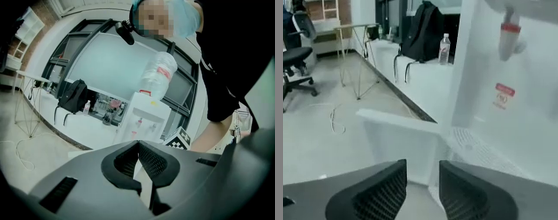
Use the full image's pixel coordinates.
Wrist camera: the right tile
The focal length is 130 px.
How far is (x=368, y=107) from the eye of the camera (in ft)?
3.908

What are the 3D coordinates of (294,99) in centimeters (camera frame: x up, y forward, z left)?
(8.4, 115.9, 142.7)

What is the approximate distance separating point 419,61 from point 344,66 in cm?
175.7

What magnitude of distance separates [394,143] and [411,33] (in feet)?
3.361

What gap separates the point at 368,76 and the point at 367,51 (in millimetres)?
503

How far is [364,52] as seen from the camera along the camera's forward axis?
6.793 feet

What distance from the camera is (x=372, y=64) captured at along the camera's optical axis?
6.219ft

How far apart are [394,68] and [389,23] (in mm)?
1366

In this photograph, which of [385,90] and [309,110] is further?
[385,90]

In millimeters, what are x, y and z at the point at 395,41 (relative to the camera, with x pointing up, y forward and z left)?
(1013, 1807, 370)

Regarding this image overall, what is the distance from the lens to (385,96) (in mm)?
1365

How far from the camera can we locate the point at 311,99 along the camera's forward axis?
1.203m

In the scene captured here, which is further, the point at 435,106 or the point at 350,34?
the point at 350,34

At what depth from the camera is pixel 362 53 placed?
2.340 meters

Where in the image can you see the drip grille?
(487, 151)

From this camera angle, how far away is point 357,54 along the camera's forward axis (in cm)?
286.5

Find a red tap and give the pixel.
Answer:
[510,35]

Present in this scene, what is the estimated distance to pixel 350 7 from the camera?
253.4cm

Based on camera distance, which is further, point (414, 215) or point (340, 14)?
point (340, 14)
